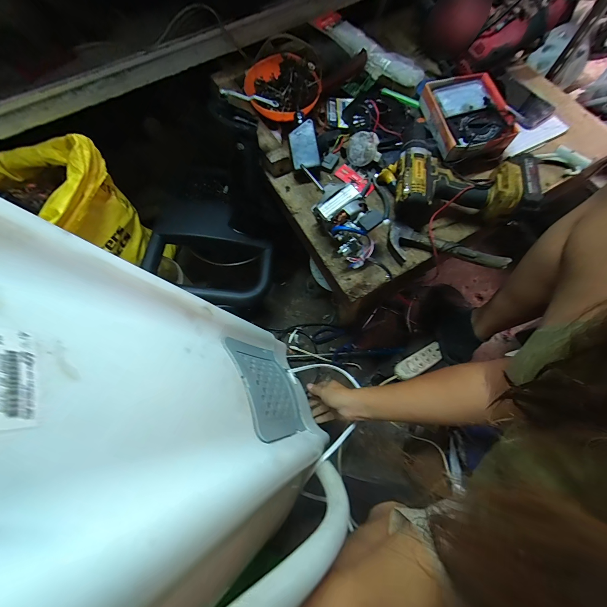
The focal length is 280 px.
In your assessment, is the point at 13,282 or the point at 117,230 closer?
the point at 13,282

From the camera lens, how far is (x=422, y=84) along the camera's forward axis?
0.583m

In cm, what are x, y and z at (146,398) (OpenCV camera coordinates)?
(-11.8, 7.2, 21.2)

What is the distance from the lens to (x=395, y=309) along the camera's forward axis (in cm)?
80.6

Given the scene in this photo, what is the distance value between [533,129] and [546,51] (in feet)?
1.223

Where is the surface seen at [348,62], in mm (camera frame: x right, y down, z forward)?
(94, -507, 592)

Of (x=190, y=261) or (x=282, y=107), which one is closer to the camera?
(x=282, y=107)

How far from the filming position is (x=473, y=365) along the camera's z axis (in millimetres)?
389

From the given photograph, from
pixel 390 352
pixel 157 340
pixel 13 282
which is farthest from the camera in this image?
pixel 390 352

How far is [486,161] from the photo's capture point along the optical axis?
53.2cm

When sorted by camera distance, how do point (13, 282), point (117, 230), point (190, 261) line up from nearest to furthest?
1. point (13, 282)
2. point (117, 230)
3. point (190, 261)

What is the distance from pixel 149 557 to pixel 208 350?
0.208 meters

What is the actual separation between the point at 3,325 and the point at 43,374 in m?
0.033

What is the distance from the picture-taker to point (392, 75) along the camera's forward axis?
58.7 centimetres

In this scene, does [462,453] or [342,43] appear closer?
[462,453]

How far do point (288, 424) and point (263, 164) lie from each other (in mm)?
491

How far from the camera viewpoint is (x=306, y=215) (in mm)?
535

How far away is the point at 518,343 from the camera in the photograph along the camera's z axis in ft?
2.447

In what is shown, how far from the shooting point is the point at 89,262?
0.225 meters

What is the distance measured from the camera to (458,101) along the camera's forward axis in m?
0.533

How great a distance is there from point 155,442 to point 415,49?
93.7 cm

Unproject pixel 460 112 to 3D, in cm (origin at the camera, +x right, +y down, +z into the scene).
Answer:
(29.1, -35.6, 52.3)

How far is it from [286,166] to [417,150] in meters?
0.240
